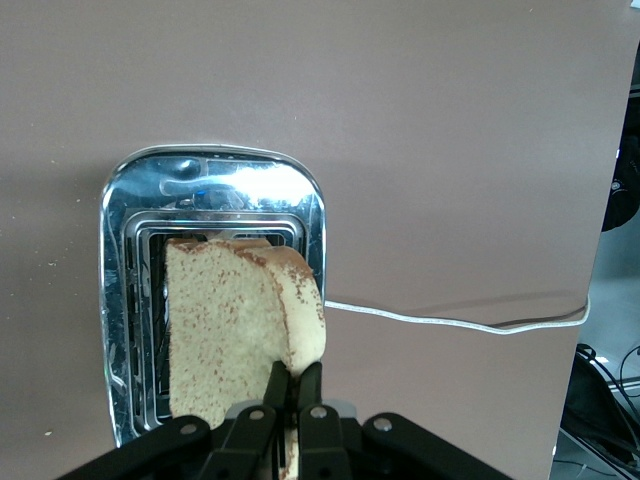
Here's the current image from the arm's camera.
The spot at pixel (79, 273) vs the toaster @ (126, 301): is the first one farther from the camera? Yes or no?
Yes

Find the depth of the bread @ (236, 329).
It's 18.2 cm away.

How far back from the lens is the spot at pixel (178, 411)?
23.0 cm from the camera.

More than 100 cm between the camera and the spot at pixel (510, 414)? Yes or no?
No

